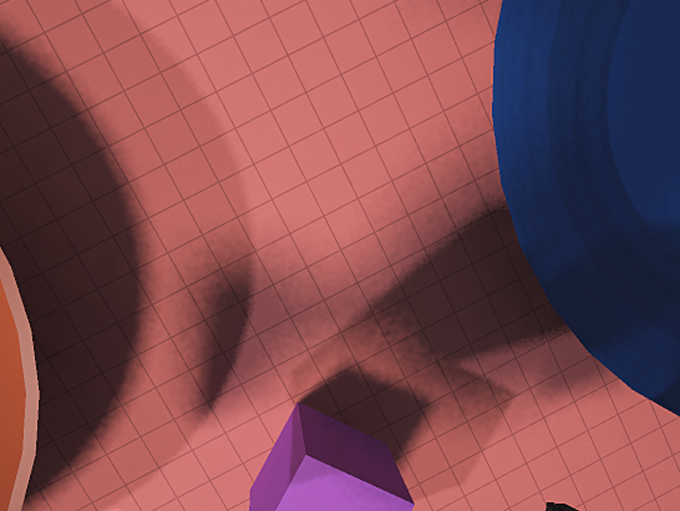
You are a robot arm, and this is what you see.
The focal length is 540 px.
Query: which one closer to camera, the spot at pixel (47, 510) or the cube at (325, 501)?
Result: The cube at (325, 501).
Query: Checking: how far is the spot at pixel (331, 18) from the cube at (325, 501)? Measure in metres.
Result: About 0.139 m.
Query: So how far away from us is the spot at pixel (269, 477) in this picture? Measure in metres.
Result: About 0.165 m.
Query: Report the depth value at the spot at pixel (35, 29). Measure in metres.
Result: About 0.150 m.
Query: How much distance separates the camera from the spot at pixel (447, 14)? Measure in metres.
Result: About 0.166 m.
